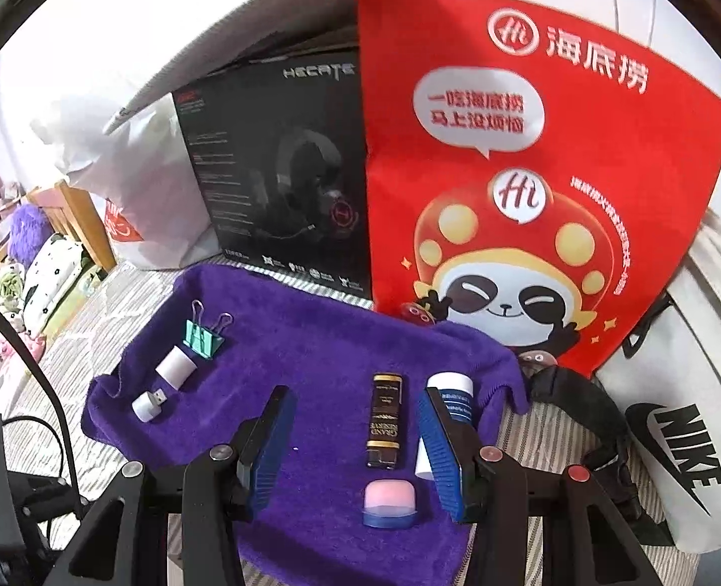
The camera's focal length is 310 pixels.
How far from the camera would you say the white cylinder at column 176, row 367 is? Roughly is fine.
237 millimetres.
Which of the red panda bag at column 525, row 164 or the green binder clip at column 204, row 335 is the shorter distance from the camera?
The red panda bag.
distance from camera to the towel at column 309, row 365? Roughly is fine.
260 millimetres.
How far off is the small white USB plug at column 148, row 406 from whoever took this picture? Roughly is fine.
214 millimetres.
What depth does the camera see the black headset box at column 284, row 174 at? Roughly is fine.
246 millimetres.
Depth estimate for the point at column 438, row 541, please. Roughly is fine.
147 millimetres.
